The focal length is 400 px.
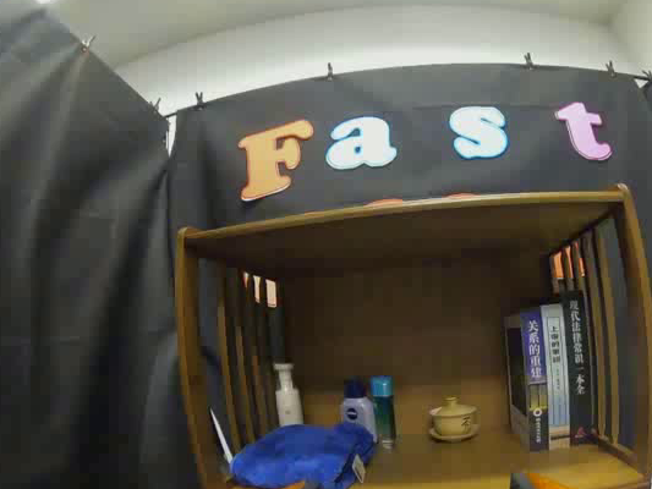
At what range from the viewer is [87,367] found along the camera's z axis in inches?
34.43

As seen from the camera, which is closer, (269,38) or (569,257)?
(569,257)

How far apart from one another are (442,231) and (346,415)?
41.6 cm

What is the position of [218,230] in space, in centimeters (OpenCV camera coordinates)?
(-14.3, -2.6, 52.3)

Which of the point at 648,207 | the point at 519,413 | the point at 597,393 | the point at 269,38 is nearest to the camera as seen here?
the point at 597,393

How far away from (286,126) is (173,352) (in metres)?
0.929

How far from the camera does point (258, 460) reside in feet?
1.557

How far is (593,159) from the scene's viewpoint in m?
1.062

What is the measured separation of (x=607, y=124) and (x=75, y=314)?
175.0 centimetres

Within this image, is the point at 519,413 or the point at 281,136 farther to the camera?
the point at 281,136

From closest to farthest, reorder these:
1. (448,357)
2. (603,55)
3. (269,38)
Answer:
1. (448,357)
2. (603,55)
3. (269,38)

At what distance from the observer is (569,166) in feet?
3.523

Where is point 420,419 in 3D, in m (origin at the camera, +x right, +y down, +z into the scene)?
(0.177, 0.395, 0.701)

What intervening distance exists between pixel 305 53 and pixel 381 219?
1336 mm

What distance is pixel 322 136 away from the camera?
1303 millimetres

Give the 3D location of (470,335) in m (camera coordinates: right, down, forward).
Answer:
(0.280, 0.201, 0.725)

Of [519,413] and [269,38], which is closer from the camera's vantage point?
[519,413]

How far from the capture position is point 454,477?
43.5 cm

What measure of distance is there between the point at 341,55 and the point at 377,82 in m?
0.251

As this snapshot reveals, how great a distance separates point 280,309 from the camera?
32.31 inches

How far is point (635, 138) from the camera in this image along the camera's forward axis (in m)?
1.044

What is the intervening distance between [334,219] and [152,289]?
37.29 inches

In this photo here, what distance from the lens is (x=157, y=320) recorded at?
119.7cm
